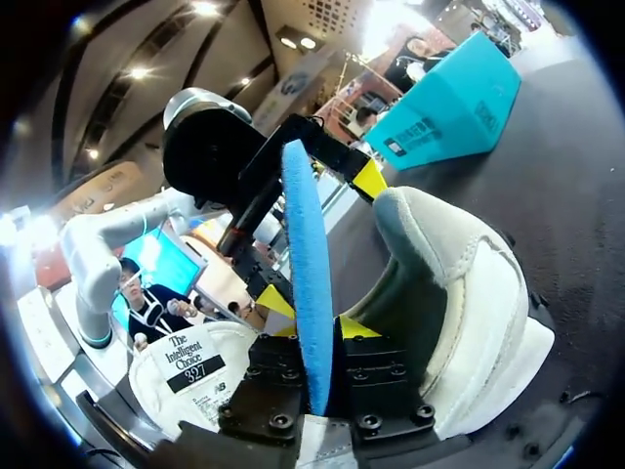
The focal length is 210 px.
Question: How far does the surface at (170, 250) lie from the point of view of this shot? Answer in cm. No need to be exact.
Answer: 114 cm.

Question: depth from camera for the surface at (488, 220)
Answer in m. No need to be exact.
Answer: 0.16 m.

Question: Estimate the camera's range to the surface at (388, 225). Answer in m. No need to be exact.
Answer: 0.08 m.

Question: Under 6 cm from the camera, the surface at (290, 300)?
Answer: Nope.

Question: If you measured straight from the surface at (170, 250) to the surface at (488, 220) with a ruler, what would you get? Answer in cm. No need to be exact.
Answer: 160 cm.

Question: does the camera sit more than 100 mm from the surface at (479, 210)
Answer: Yep.

